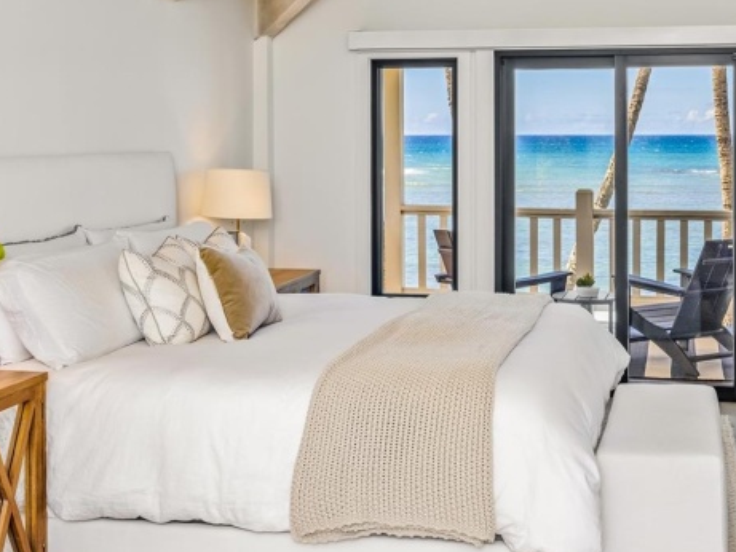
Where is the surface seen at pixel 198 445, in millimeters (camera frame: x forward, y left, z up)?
(3213, 464, -468)

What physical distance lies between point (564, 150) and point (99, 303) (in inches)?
124

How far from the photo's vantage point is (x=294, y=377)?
328 cm

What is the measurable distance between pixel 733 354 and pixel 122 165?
330cm

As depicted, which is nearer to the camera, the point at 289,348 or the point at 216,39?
the point at 289,348

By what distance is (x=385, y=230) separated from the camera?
6481mm

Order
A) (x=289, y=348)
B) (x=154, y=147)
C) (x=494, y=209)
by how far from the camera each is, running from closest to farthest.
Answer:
(x=289, y=348)
(x=154, y=147)
(x=494, y=209)

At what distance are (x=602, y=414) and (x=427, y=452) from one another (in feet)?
3.04

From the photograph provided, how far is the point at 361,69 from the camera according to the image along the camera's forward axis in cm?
633

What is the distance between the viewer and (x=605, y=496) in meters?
3.25

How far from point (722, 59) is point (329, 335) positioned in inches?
121

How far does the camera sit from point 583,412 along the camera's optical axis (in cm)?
331

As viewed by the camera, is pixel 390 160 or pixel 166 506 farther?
pixel 390 160

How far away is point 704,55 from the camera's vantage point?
5829 millimetres

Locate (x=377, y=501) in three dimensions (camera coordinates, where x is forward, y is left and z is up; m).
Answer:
(3.04, -0.03, -0.60)

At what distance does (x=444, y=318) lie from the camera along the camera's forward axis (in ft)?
13.2

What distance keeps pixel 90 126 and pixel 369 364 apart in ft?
6.54

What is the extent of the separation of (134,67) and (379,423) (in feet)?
8.45

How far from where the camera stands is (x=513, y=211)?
624cm

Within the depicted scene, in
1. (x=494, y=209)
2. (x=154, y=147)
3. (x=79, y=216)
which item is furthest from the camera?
(x=494, y=209)

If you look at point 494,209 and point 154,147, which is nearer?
point 154,147

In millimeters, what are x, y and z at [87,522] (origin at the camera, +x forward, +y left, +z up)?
(3357, 797, -702)

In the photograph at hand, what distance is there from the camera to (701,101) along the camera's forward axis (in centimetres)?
588
